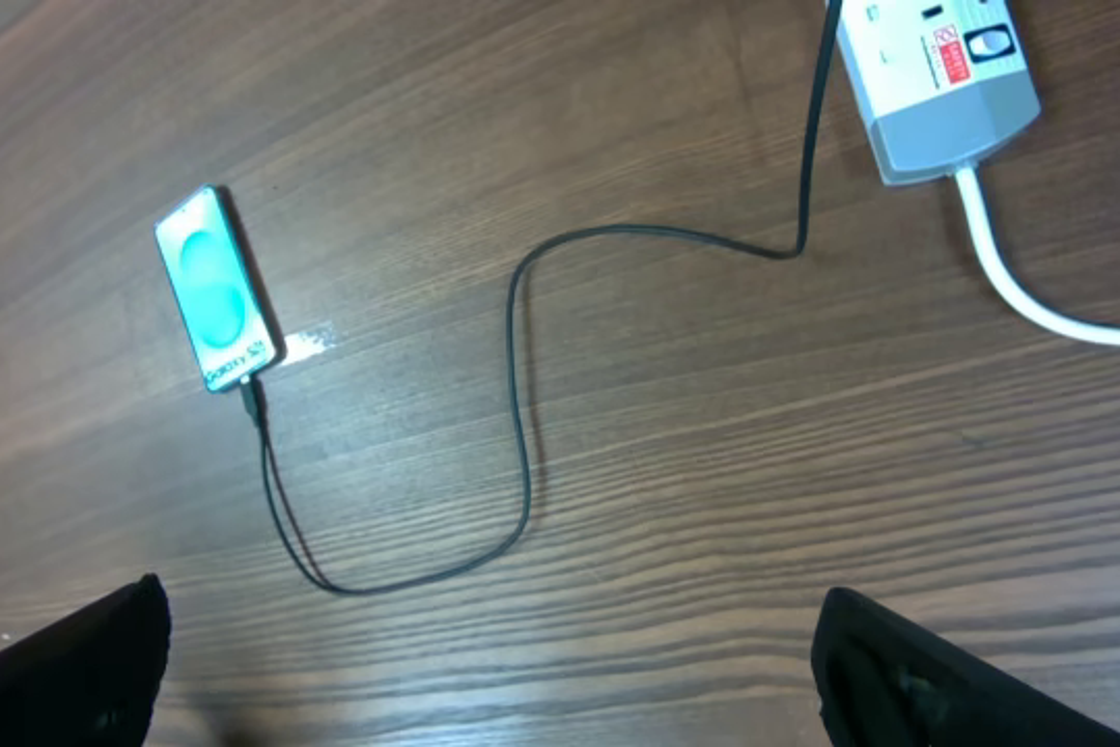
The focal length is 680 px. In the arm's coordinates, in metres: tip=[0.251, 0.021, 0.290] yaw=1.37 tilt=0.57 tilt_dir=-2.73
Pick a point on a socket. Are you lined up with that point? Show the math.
Socket: pixel (930, 94)
Spot straight below the gripper: (682, 451)
Offset right in the picture ≈ 0.116 m
Offset up in the picture ≈ 0.174 m
Picture right, in the arm's axes = (cos(yaw), sin(yaw)) = (cos(1.37), sin(1.37)) = (0.199, 0.980)
Picture up, in the arm's axes = (-sin(yaw), cos(yaw)) = (-0.980, 0.199)
Move = offset right * picture right + offset up * picture up = 0.116 * (0.199, 0.980) + 0.174 * (-0.980, 0.199) = (-0.147, 0.148) m
Goal = tip + move = (0.251, 0.021) + (-0.147, 0.148) = (0.104, 0.169) m
Distance to move = sqrt((-0.147)^2 + 0.148^2) = 0.209 m
Lined up (within 0.02 m)? 0.209 >= 0.02, so no
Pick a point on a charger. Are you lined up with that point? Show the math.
Charger: pixel (517, 416)
Spot straight below the gripper: (682, 451)
Offset right in the picture ≈ -0.098 m
Offset up in the picture ≈ 0.019 m
Picture right, in the arm's axes = (cos(yaw), sin(yaw)) = (cos(1.37), sin(1.37)) = (0.199, 0.980)
Picture up, in the arm's axes = (-sin(yaw), cos(yaw)) = (-0.980, 0.199)
Move = offset right * picture right + offset up * picture up = -0.098 * (0.199, 0.980) + 0.019 * (-0.980, 0.199) = (-0.038, -0.092) m
Goal = tip + move = (0.251, 0.021) + (-0.038, -0.092) = (0.213, -0.071) m
Distance to move = sqrt((-0.038)^2 + (-0.092)^2) = 0.100 m
Lined up (within 0.02 m)? 0.100 >= 0.02, so no
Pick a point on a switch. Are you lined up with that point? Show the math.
Switch: pixel (992, 42)
Spot straight below the gripper: (682, 451)
Offset right in the picture ≈ 0.142 m
Offset up in the picture ≈ 0.195 m
Picture right, in the arm's axes = (cos(yaw), sin(yaw)) = (cos(1.37), sin(1.37)) = (0.199, 0.980)
Picture up, in the arm's axes = (-sin(yaw), cos(yaw)) = (-0.980, 0.199)
Move = offset right * picture right + offset up * picture up = 0.142 * (0.199, 0.980) + 0.195 * (-0.980, 0.199) = (-0.163, 0.178) m
Goal = tip + move = (0.251, 0.021) + (-0.163, 0.178) = (0.088, 0.199) m
Distance to move = sqrt((-0.163)^2 + 0.178^2) = 0.241 m
Lined up (within 0.02 m)? 0.241 >= 0.02, so no
